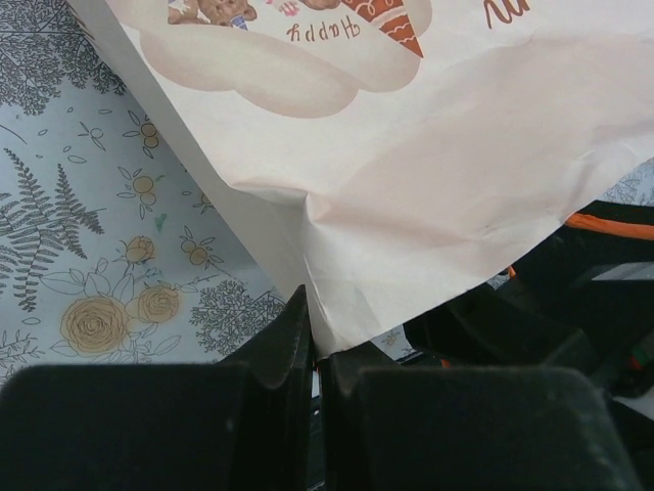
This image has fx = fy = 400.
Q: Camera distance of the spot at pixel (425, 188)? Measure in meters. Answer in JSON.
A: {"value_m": 0.120}
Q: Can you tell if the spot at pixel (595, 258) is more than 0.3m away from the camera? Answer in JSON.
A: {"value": false}
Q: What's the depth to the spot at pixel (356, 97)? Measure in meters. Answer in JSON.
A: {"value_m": 0.126}
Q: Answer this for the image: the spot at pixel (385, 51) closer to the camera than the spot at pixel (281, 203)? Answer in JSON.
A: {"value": false}
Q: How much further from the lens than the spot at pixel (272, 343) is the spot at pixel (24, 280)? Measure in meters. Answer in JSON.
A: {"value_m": 0.154}
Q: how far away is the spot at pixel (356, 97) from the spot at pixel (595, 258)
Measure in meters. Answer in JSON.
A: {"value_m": 0.125}
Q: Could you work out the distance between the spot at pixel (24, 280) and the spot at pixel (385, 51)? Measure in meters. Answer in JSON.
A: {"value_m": 0.249}
